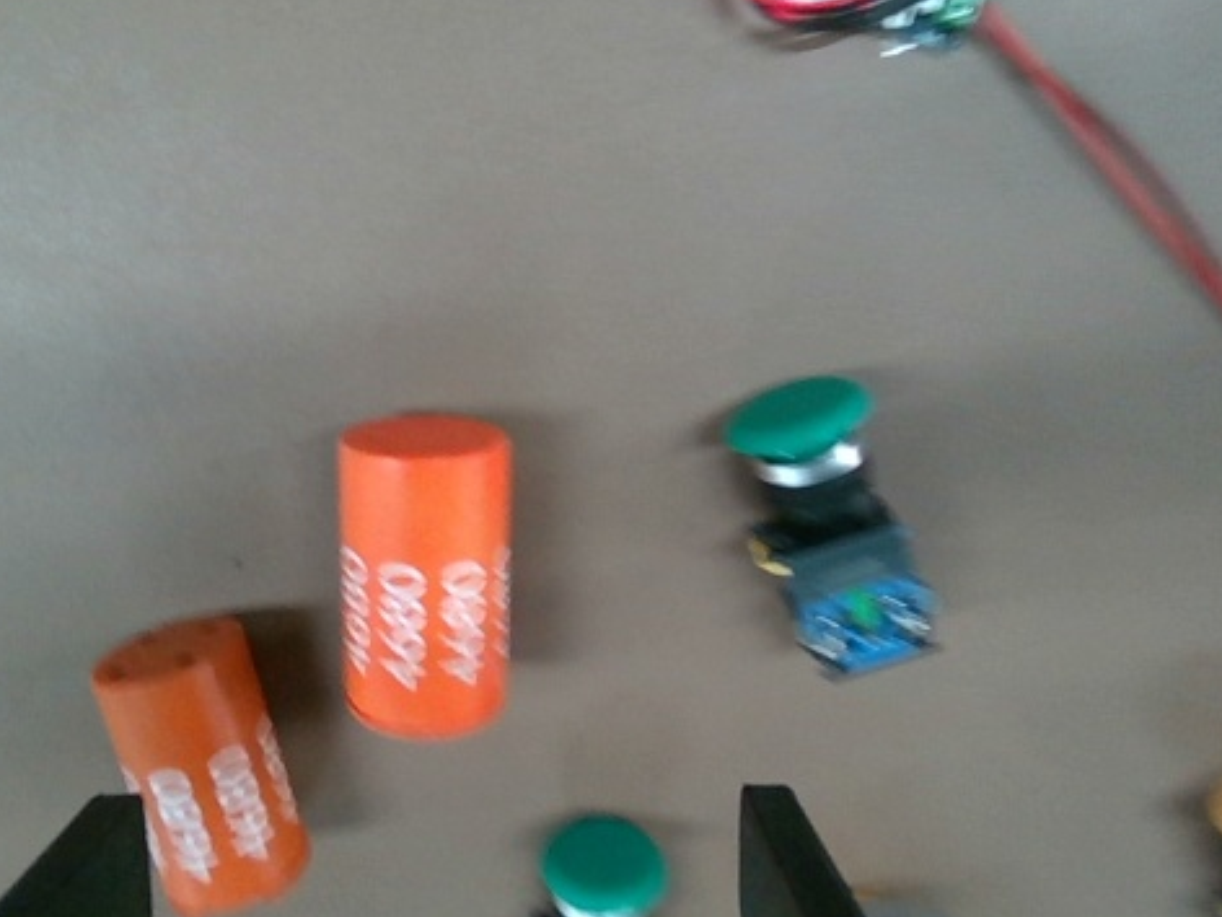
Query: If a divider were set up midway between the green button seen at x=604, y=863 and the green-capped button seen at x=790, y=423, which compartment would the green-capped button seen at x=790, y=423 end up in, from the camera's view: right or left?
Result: right
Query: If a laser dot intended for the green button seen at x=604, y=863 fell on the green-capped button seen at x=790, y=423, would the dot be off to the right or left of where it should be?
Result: right
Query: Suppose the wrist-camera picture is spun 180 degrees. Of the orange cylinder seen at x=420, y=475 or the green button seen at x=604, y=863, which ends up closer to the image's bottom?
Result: the orange cylinder
